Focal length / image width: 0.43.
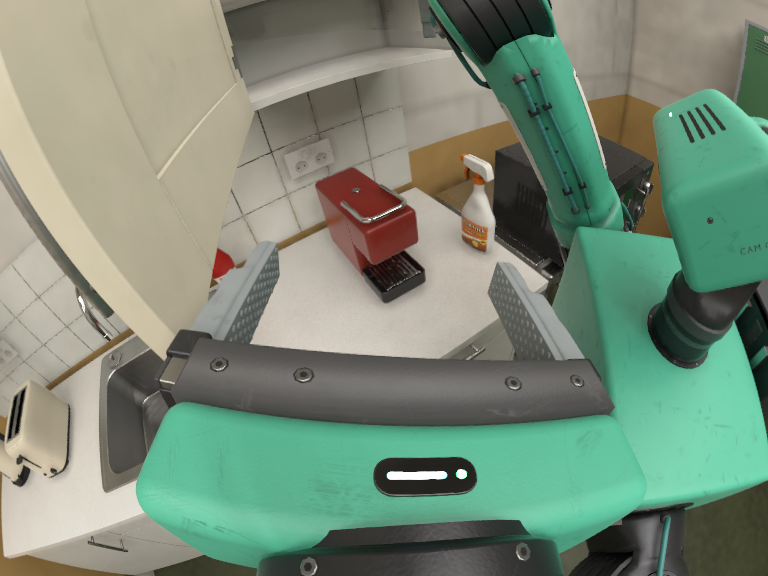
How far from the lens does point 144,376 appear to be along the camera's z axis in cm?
86.8

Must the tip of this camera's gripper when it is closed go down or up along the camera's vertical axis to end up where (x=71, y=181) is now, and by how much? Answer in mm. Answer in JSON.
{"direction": "up", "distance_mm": 26}

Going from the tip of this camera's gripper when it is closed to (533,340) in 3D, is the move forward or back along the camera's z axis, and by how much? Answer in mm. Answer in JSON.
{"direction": "back", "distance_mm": 46}

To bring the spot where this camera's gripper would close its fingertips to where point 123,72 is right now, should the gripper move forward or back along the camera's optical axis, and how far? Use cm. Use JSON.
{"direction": "back", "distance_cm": 5.9}

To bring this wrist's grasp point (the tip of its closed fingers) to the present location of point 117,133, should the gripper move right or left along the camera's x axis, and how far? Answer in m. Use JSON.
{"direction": "left", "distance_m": 0.121}

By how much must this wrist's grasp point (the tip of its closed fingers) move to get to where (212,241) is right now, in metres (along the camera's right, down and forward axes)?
(-0.117, -0.021, 0.033)

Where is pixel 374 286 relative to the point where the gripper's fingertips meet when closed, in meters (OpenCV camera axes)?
(-0.026, 0.006, 0.644)

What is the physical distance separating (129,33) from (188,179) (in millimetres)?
106

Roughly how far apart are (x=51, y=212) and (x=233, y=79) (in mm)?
421

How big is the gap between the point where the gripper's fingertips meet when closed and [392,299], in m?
0.65

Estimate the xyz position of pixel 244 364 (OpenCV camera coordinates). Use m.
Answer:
(-0.033, 0.018, 0.071)

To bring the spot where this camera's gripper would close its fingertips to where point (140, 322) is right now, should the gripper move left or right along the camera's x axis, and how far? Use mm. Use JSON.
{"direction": "left", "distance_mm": 106}

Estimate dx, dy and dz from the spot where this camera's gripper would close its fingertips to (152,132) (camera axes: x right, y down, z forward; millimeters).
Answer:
(-133, -78, -26)

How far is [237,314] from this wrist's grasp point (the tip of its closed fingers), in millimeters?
81

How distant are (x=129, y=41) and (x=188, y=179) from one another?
10.0cm

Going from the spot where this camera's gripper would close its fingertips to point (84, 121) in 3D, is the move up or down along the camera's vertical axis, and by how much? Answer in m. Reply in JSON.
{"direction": "up", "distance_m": 0.054}

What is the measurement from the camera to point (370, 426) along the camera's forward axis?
0.06 m

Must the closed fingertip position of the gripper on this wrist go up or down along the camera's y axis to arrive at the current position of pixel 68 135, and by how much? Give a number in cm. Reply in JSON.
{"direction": "up", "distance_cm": 4.3}

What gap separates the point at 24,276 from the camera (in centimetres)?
56.1

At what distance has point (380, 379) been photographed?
0.238ft
